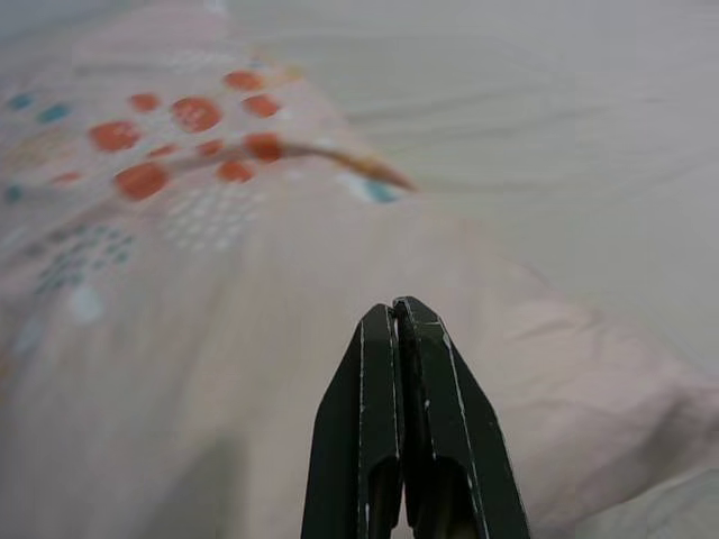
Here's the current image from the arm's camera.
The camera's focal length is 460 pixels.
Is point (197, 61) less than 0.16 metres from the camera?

no

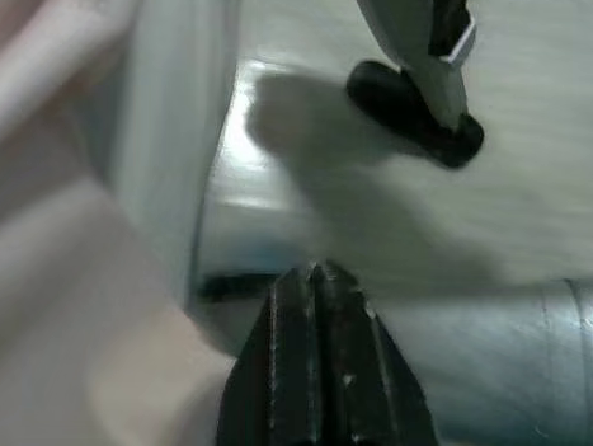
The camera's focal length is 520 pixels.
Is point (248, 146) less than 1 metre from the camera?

yes

